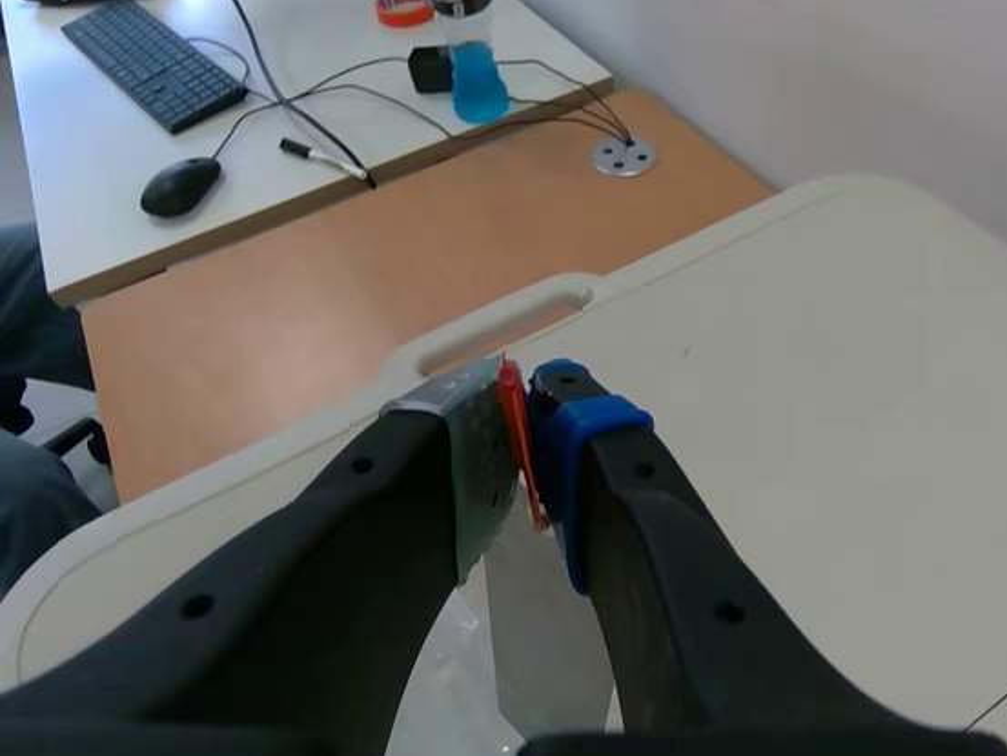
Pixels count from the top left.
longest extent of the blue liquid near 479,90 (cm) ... 9
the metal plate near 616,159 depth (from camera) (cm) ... 84
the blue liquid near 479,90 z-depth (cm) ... 87
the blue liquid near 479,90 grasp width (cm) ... 6
